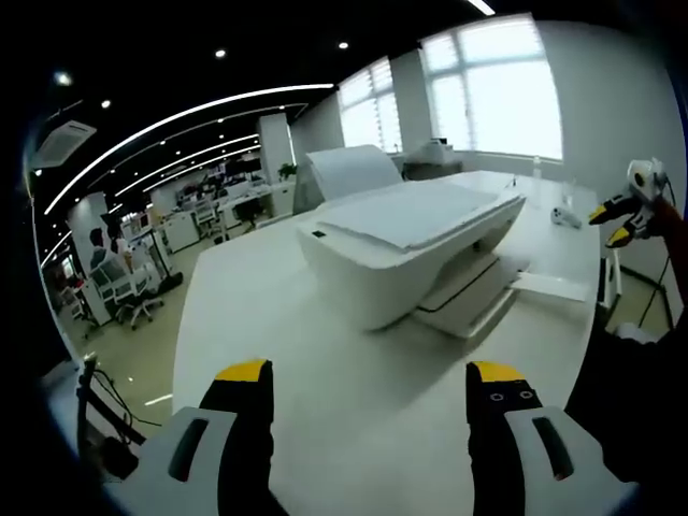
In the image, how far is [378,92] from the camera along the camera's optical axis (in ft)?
10.139

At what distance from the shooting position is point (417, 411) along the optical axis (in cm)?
20.5

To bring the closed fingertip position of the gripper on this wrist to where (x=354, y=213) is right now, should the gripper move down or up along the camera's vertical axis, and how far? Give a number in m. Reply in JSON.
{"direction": "up", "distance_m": 0.125}

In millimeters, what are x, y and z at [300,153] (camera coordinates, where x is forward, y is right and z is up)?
(6041, -1913, 3182)

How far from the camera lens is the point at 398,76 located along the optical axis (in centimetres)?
260.2

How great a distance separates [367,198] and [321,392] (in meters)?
0.357

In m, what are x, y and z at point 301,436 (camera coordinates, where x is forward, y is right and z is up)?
(0.188, -0.070, -0.196)

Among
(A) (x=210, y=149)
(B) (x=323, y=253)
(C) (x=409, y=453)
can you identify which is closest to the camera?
(C) (x=409, y=453)

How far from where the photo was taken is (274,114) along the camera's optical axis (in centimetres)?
446.2

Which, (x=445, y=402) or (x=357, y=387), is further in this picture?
(x=357, y=387)

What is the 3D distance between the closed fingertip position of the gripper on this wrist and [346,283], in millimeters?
147

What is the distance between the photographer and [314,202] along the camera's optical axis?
1.368 m

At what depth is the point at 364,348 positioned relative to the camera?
304 millimetres

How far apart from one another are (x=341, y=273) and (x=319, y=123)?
228.35 inches

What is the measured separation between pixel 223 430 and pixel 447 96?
326.5 centimetres

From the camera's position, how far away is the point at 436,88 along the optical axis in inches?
89.36

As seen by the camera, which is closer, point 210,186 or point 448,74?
point 448,74

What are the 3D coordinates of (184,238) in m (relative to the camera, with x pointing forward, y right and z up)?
(3.931, -4.095, 0.500)

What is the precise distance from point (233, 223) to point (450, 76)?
452.3 cm

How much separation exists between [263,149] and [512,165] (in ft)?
17.000

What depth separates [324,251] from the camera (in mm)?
293

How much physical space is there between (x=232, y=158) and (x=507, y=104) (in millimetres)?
6373

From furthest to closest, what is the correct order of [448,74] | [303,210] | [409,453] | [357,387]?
[448,74] → [303,210] → [357,387] → [409,453]

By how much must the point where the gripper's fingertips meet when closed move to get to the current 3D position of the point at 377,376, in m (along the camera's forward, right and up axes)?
(0.133, 0.019, -0.095)

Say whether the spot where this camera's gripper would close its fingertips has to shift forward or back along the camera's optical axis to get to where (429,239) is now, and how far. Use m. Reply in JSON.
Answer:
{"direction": "forward", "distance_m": 0.109}

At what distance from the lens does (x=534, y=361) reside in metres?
0.214

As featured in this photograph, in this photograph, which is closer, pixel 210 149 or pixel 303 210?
pixel 303 210
